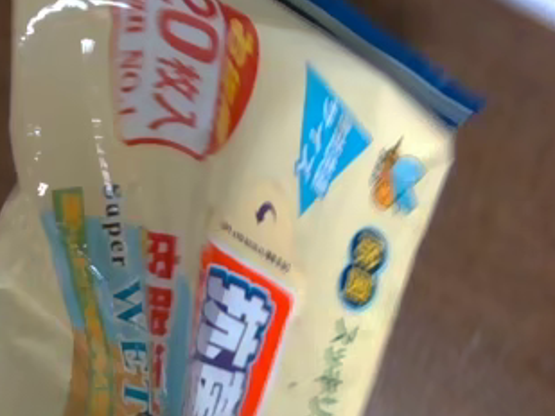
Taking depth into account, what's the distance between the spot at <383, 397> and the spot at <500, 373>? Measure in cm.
4.3
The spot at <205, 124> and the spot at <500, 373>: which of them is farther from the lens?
spot at <500, 373>
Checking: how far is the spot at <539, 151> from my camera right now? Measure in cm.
22.5
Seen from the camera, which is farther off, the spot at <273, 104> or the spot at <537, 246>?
spot at <537, 246>
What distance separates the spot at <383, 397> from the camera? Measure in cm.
22.0
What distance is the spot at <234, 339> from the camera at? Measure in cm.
9.8
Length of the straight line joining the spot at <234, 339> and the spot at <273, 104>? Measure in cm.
3.9
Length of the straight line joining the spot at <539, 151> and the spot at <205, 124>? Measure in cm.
16.7
